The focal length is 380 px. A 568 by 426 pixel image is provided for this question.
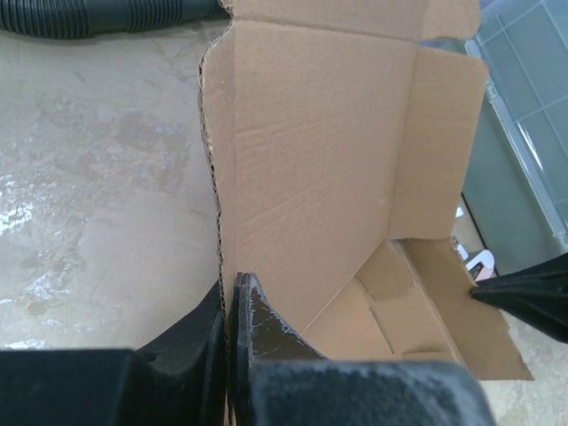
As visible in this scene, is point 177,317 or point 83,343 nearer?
point 83,343

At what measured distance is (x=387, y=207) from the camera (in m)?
0.33

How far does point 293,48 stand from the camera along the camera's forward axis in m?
0.16

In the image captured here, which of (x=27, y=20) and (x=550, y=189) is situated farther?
(x=550, y=189)

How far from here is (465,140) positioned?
31.9 centimetres

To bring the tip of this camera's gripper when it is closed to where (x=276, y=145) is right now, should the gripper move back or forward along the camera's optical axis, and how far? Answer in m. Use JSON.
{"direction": "forward", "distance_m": 0.020}

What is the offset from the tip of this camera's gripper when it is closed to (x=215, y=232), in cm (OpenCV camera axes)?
(-5.2, -0.6, 23.0)

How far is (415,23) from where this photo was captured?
0.27 meters

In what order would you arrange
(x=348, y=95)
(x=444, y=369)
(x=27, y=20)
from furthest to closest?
(x=27, y=20), (x=348, y=95), (x=444, y=369)

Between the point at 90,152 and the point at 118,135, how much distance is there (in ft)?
0.10

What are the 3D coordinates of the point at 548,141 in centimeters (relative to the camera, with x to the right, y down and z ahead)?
(31.3, -8.5, 47.1)

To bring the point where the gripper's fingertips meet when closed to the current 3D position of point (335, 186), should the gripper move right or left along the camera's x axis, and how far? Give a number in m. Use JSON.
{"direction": "right", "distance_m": 0.048}

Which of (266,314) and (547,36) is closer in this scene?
(266,314)

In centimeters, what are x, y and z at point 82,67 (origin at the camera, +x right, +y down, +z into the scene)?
(-19.9, -14.3, 36.1)

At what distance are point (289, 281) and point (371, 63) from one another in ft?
0.44

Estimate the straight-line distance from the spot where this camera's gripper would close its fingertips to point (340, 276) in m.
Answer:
0.14

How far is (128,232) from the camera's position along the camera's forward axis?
33.7 cm

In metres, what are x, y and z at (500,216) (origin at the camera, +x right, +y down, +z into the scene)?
(0.294, 0.004, 0.538)

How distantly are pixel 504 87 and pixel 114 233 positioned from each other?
49.1 centimetres

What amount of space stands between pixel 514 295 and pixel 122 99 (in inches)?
16.03

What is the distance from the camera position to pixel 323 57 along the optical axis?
18.2cm

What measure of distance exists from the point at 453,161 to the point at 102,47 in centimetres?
35.4

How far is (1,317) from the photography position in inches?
10.72

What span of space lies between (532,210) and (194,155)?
419mm

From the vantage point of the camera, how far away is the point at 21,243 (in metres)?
0.29

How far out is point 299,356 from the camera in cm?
8.0

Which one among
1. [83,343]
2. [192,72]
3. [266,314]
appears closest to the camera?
[266,314]
